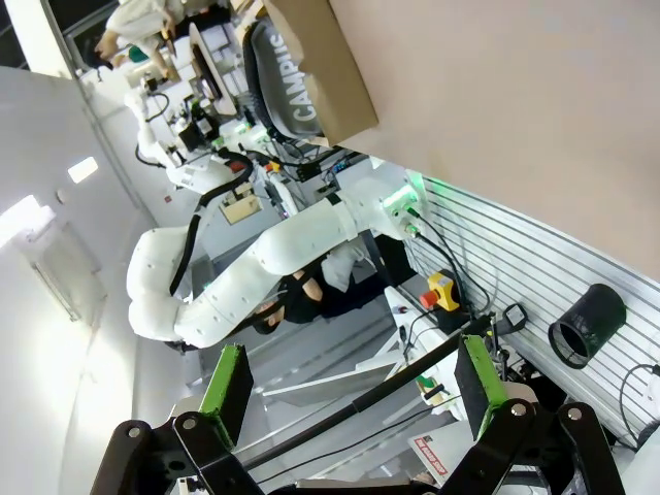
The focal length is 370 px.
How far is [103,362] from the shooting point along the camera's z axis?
7.713ft

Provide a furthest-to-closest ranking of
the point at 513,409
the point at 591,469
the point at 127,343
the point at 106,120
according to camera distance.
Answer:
the point at 106,120 → the point at 127,343 → the point at 513,409 → the point at 591,469

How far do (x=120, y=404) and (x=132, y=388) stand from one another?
0.959 feet

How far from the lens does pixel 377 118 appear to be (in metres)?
0.523

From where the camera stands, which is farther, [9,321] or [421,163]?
[9,321]

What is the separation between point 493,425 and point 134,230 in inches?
201.17

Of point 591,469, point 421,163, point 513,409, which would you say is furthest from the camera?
point 421,163

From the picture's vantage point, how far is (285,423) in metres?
3.495

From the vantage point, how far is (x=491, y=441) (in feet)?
0.303

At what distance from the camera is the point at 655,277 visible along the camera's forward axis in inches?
8.30

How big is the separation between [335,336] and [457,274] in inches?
134.17

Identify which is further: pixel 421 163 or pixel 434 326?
pixel 434 326

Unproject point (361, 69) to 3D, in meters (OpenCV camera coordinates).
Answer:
(0.043, -0.260, 0.481)

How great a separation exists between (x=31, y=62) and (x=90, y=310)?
4179mm

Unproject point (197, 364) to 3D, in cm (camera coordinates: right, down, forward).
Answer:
(-155.2, 127.3, 407.4)

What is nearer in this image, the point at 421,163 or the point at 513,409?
the point at 513,409

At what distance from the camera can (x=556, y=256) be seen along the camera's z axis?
0.517 metres

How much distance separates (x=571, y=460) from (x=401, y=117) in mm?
448

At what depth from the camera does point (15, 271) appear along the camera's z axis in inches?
72.33

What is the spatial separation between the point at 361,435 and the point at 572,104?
3160mm

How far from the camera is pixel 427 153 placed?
0.457 m

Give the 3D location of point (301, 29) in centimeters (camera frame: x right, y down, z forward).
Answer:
(-3.9, -30.2, 43.9)

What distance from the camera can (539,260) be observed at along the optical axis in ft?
1.839
